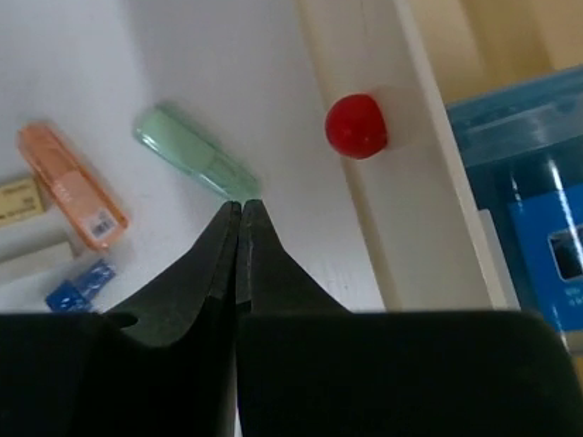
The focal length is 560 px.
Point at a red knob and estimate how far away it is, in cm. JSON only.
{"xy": [353, 126], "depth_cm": 15.9}
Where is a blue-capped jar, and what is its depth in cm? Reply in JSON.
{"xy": [545, 159], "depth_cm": 14.3}
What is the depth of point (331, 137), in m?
0.17
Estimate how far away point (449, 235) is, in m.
0.14
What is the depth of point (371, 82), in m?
0.16
